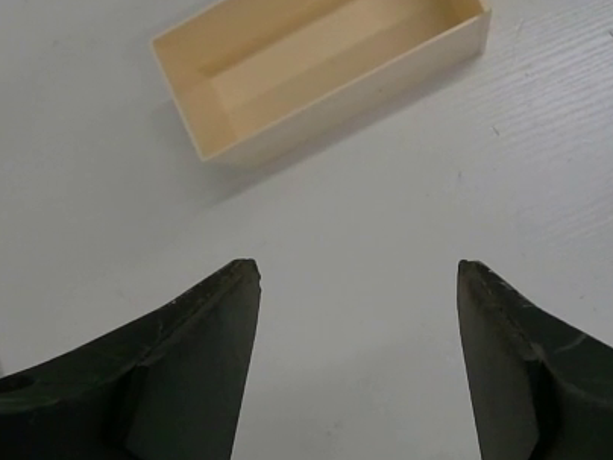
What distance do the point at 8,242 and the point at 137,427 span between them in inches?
15.76

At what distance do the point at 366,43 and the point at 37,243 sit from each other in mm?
263

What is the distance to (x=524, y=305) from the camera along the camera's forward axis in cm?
10.5

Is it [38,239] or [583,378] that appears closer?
[583,378]

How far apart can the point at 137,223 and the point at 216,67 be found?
0.383 ft

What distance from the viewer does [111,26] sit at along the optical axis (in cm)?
41.3

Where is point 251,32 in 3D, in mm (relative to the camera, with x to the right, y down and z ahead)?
(-33, -118, 356)

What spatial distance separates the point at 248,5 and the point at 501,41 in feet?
0.494

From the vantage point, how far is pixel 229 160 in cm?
33.7

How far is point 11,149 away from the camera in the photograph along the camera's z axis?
435 mm

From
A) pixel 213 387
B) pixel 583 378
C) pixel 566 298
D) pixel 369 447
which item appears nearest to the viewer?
pixel 583 378

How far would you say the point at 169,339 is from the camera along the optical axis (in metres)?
0.097

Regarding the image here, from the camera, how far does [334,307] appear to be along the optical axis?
1.232 feet

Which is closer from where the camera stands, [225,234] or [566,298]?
[566,298]

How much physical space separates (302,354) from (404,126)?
0.514 ft

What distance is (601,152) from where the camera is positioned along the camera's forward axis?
0.330 m

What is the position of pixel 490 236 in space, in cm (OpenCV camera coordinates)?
(11.1, 0.4, 34.8)

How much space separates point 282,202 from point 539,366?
31.1 centimetres

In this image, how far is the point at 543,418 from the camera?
0.071 meters

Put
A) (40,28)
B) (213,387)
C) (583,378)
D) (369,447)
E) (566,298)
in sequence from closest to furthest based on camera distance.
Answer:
1. (583,378)
2. (213,387)
3. (566,298)
4. (369,447)
5. (40,28)

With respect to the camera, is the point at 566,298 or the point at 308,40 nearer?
the point at 566,298

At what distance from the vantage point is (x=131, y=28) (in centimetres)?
40.9

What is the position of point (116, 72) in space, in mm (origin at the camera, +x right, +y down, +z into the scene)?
(-127, -107, 413)
